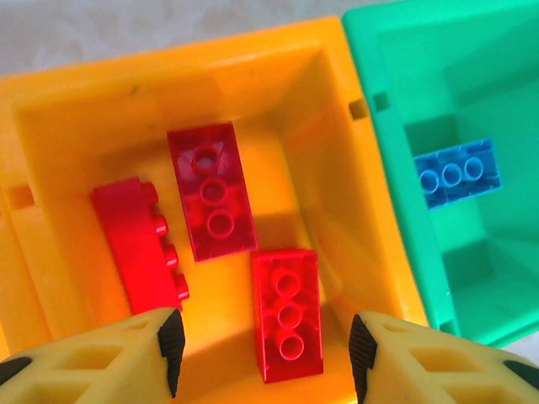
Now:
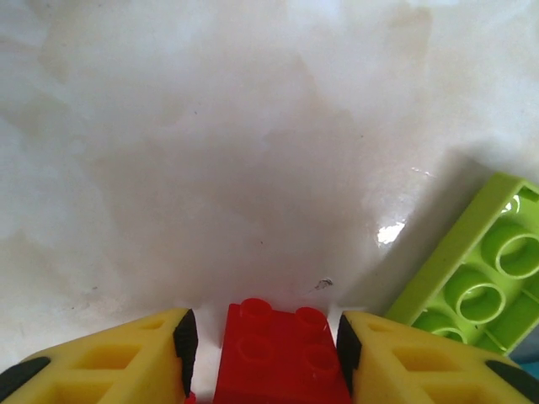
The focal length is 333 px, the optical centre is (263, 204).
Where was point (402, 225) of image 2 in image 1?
out of view
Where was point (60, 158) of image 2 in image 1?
out of view
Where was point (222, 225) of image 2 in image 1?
out of view
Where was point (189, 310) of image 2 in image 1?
on the gripper
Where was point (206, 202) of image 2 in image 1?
out of view
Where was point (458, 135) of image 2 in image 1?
out of view
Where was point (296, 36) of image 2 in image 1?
out of view
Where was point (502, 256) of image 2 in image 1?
out of view
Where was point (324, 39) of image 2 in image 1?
out of view
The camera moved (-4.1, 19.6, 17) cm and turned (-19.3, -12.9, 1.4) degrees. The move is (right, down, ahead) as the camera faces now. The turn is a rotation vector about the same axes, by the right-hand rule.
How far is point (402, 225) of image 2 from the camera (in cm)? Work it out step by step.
In image 1: out of view, so can't triangulate
Depth by eye ≈ 9.4 cm
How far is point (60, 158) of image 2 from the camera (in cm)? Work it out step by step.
In image 1: out of view, so can't triangulate
Depth by eye ≈ 8.8 cm
